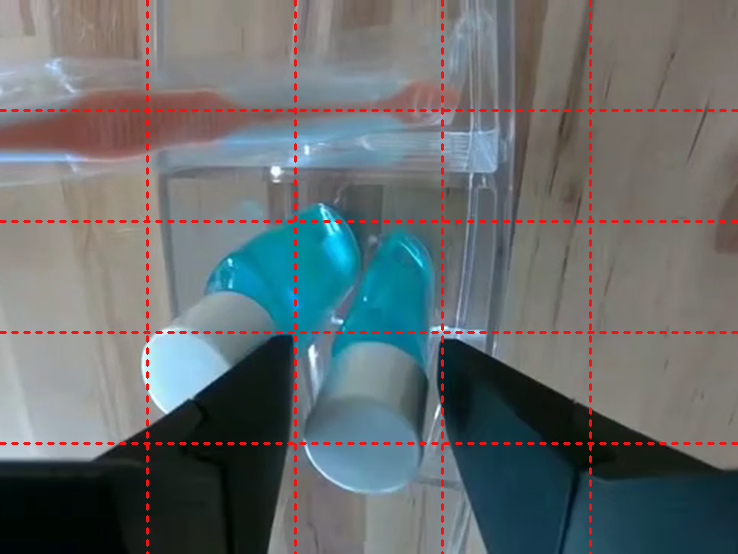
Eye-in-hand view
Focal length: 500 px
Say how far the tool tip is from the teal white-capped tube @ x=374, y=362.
0.015 m.

